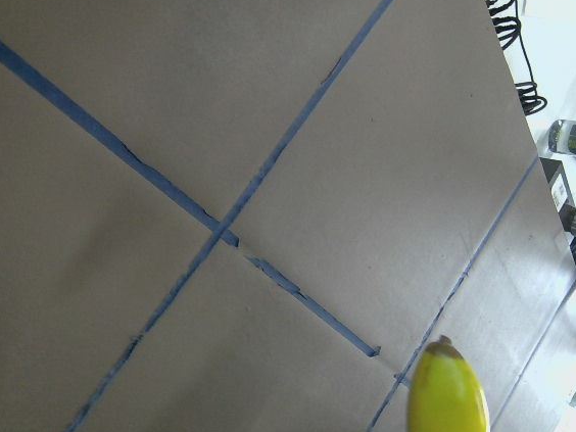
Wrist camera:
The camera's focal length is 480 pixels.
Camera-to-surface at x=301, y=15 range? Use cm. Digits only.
39.9
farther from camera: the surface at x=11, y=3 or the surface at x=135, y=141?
surface at x=135, y=141
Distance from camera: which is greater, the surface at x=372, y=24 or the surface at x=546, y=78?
surface at x=546, y=78
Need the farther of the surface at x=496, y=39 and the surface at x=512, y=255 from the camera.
surface at x=512, y=255
